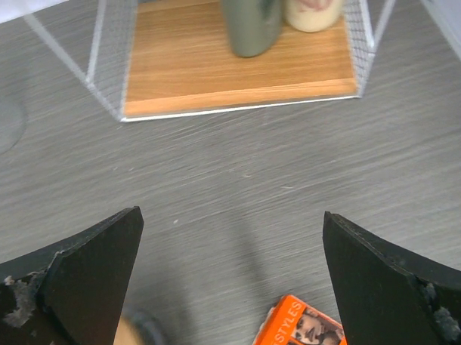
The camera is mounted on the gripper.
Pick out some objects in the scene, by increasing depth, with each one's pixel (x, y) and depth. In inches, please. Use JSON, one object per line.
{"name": "dark green cup", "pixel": [252, 26], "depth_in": 14.5}
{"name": "wire shelf rack", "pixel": [105, 75], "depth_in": 15.5}

